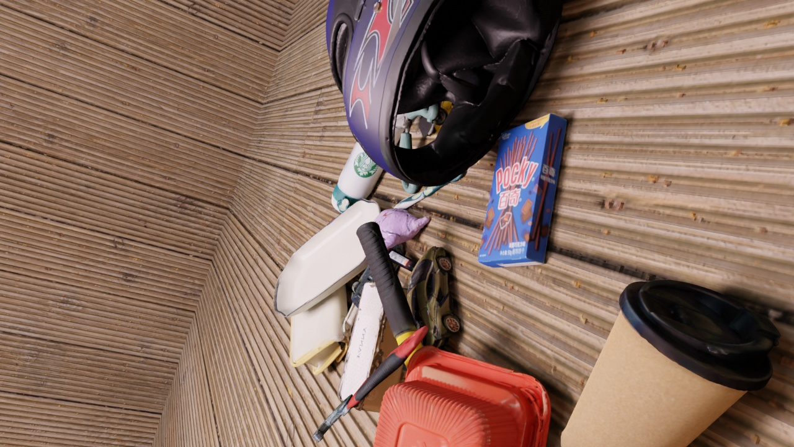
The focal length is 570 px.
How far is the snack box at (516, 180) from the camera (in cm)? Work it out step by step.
Opposite edges: (534, 119), (510, 266)
Physical size across the view: about 15.9 cm
Size in pixels = sqrt((534 - 510)^2 + (266 - 119)^2) = 149 px
Depth = focal length * physical size / size in pixels = 570 * 15.9 / 149 = 60.8 cm
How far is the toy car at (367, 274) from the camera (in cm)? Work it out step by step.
Opposite edges: (350, 298), (405, 250)
Physical size across the view: about 11.1 cm
Size in pixels = sqrt((405 - 350)^2 + (298 - 250)^2) = 73 px
Depth = focal length * physical size / size in pixels = 570 * 11.1 / 73 = 86.7 cm
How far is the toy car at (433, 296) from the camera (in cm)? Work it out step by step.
Opposite edges: (427, 250), (441, 347)
Physical size across the view: about 12.2 cm
Size in pixels = sqrt((441 - 427)^2 + (347 - 250)^2) = 98 px
Depth = focal length * physical size / size in pixels = 570 * 12.2 / 98 = 71.0 cm
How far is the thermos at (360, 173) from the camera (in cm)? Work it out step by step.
Opposite edges: (367, 155), (339, 212)
Physical size across the view: about 11.3 cm
Size in pixels = sqrt((367 - 339)^2 + (212 - 155)^2) = 64 px
Depth = focal length * physical size / size in pixels = 570 * 11.3 / 64 = 100.6 cm
